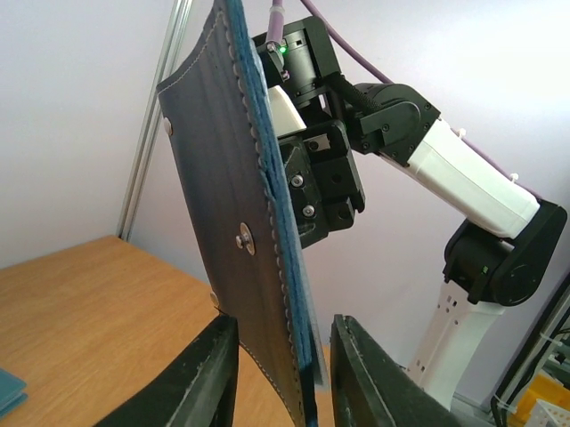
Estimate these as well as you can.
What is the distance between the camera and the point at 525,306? around 28.8 in
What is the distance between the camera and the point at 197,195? around 5.0 in
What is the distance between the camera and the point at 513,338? around 29.5 in
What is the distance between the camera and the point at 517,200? around 14.3 in
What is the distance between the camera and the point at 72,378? around 19.9 in
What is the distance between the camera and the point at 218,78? around 3.3 in
